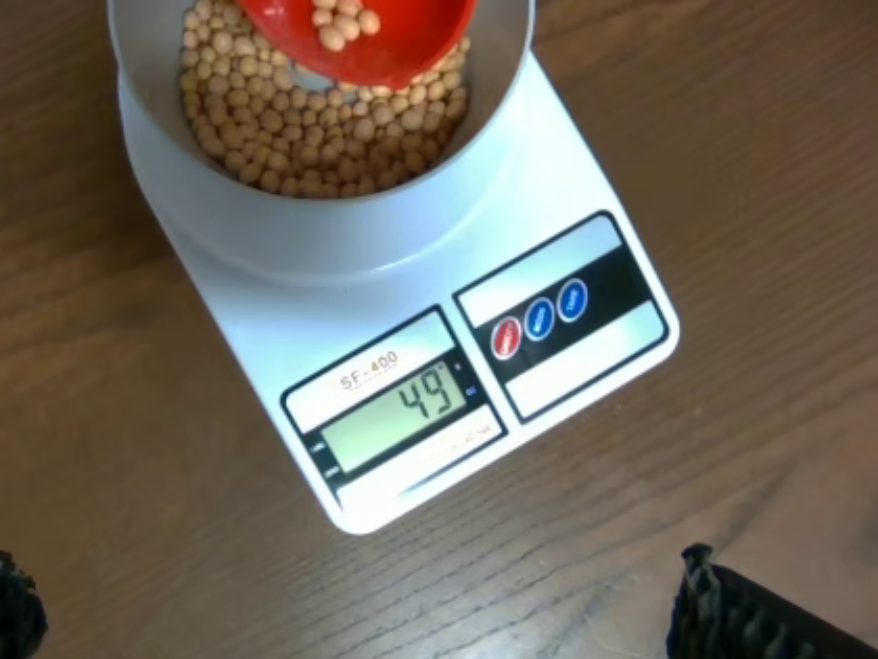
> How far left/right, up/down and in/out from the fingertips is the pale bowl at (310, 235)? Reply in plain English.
Should be 0.014 m to the left, 0.015 m up and 0.137 m forward.
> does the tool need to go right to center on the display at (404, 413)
yes
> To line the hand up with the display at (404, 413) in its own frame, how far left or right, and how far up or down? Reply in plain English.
To line the gripper up with the display at (404, 413) in its own frame, it should move 0.018 m to the right and 0.054 m down.
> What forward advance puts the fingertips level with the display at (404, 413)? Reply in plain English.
Close to 0.146 m.
